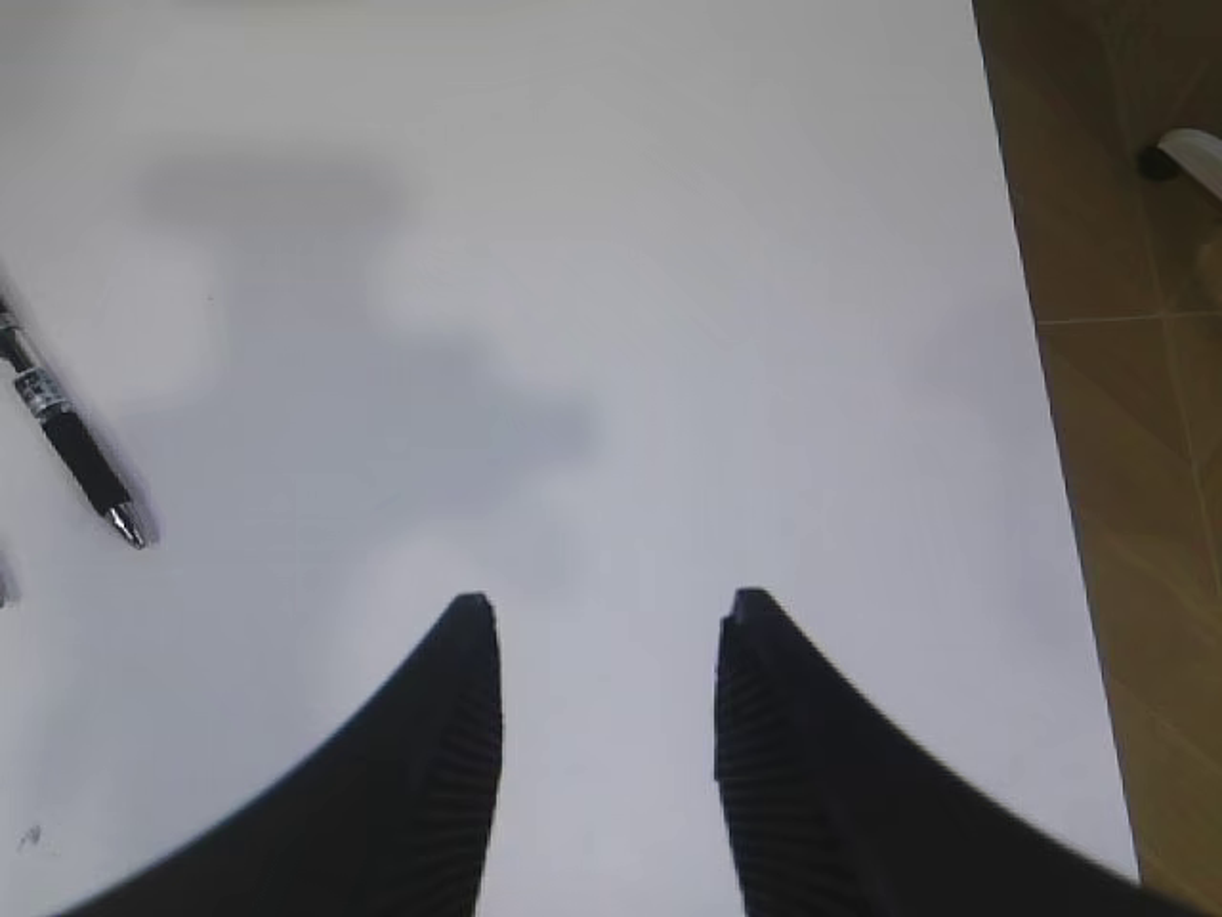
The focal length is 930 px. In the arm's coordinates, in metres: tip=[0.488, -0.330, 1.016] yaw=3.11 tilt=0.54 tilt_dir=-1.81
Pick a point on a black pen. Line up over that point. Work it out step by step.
Black pen: pixel (35, 383)
Spot straight below the gripper: (518, 553)
Error right in the image ≈ -0.167 m
Error up in the image ≈ 0.061 m
Image right, in the arm's axes = (cos(yaw), sin(yaw)) = (cos(3.11), sin(3.11)) = (-1.000, 0.032)
Image up, in the arm's axes = (-sin(yaw), cos(yaw)) = (-0.032, -1.000)
Move = error right * image right + error up * image up = -0.167 * (-1.000, 0.032) + 0.061 * (-0.032, -1.000) = (0.165, -0.066) m
Target = tip + move = (0.488, -0.330) + (0.165, -0.066) = (0.653, -0.396) m
Distance to move = sqrt(0.165^2 + (-0.066)^2) = 0.178 m
Lined up to begin with (within 0.02 m)? 0.178 >= 0.02, so no
